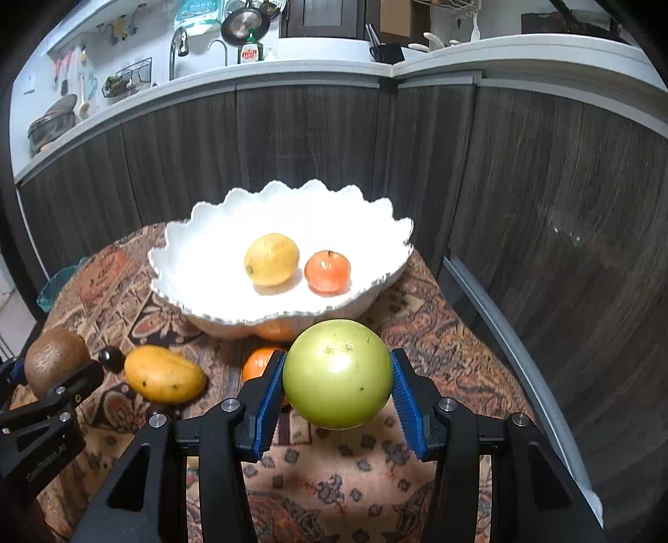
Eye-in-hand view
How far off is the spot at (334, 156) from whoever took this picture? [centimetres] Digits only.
67.4
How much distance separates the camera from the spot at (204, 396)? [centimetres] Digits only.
17.4
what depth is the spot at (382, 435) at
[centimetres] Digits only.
15.7
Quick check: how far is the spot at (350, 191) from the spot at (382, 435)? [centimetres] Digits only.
30.2
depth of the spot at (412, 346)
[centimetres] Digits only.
21.8
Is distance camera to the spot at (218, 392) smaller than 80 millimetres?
No
